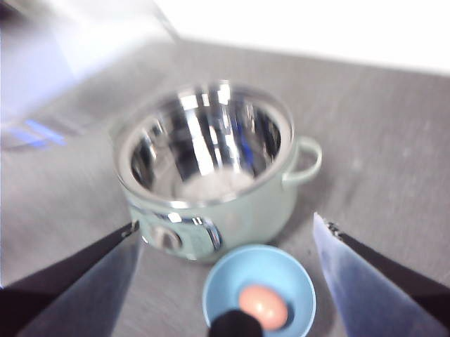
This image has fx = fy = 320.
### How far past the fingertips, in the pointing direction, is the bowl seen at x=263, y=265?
approx. 20.4 centimetres

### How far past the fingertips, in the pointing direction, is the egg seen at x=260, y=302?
approx. 15.9 centimetres

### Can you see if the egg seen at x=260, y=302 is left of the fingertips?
nope

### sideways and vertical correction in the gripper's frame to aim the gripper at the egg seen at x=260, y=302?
3.4 centimetres to the right and 19.5 centimetres down

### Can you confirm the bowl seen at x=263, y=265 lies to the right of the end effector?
yep

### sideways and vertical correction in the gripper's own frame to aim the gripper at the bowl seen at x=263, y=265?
4.1 centimetres to the right and 18.0 centimetres down

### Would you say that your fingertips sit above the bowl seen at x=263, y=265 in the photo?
yep

